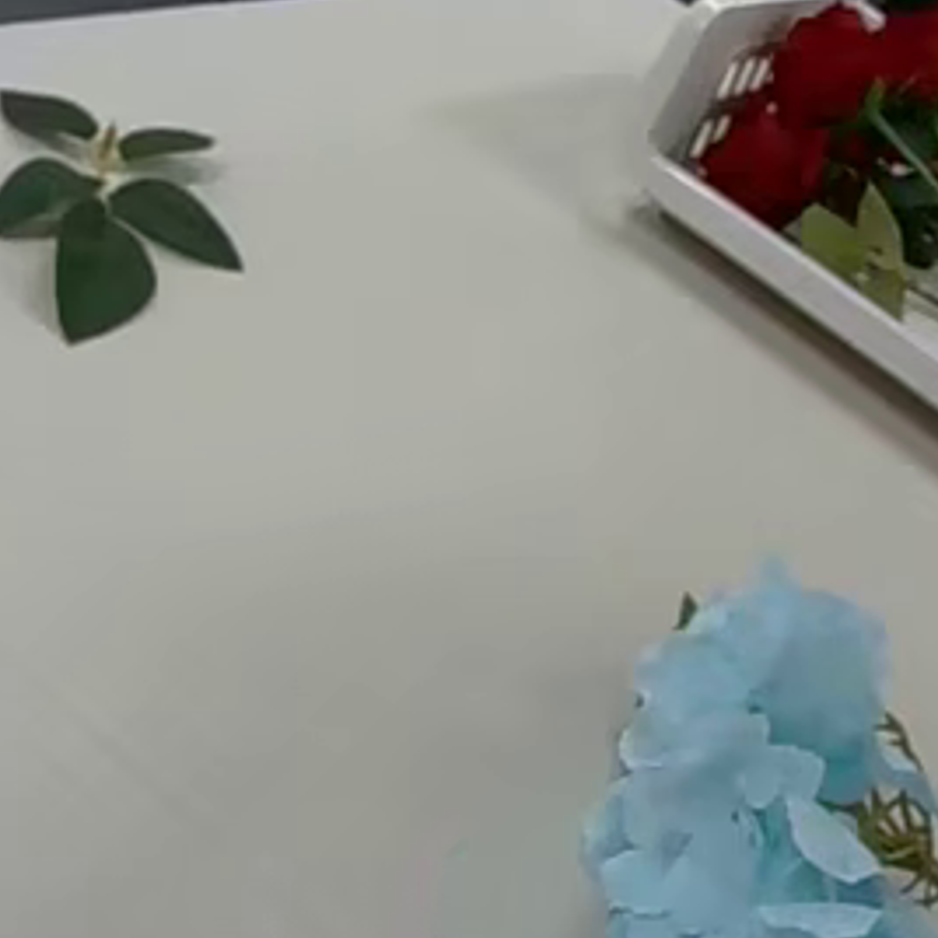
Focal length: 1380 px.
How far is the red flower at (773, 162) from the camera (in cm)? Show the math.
Physical size ≈ 6.1 cm
Edge pixels: (731, 128), (813, 194)
Size in the image = sqrt((813 - 731)^2 + (194 - 128)^2) = 105 px
Depth = focal length * physical size / size in the image = 1380 * 6.1 / 105 = 80.2 cm
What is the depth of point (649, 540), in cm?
54.1
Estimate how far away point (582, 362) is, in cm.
62.4
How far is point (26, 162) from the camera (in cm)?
54.7
